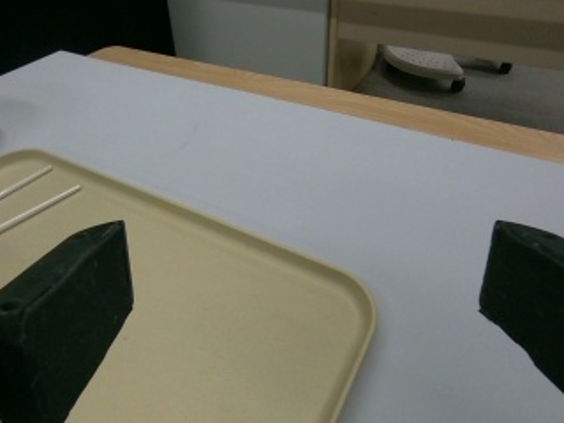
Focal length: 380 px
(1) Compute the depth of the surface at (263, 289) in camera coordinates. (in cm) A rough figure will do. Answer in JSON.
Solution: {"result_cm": 25}
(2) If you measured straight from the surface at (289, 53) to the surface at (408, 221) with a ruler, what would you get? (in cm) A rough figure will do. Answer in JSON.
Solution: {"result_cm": 132}
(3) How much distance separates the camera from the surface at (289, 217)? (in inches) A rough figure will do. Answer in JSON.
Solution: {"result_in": 12}
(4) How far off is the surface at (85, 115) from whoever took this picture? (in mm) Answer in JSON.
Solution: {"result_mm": 438}
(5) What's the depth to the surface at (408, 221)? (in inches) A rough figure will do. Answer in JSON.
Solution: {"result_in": 12}
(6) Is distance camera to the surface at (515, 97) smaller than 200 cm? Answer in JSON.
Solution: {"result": true}
